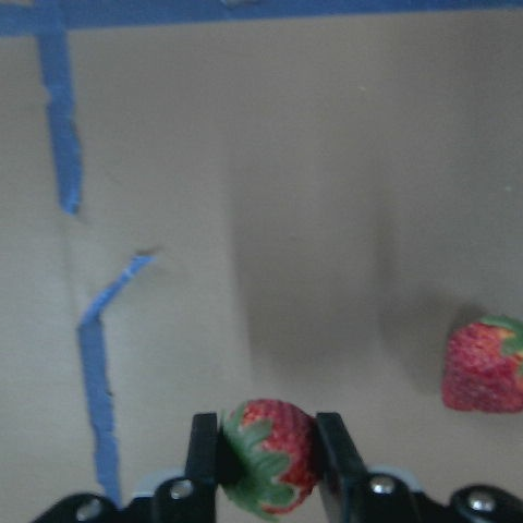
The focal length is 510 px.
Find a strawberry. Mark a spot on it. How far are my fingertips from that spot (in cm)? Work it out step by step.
Where the fingertips would meet: at (266, 445), depth ≈ 16.0 cm
Strawberry: at (496, 359), depth ≈ 16.1 cm
Forward = object depth - fingertip depth = 16.1 - 16.0 = 0.1 cm
Right of the fingertips ≈ 7.3 cm
Down from the fingertips ≈ -2.7 cm
Distance = √(forward² + right² + down²) = √(0.1² + 7.3² + (-2.7)²) = 7.8 cm
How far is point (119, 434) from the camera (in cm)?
19.6
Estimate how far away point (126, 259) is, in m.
0.179
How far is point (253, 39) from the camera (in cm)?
16.1
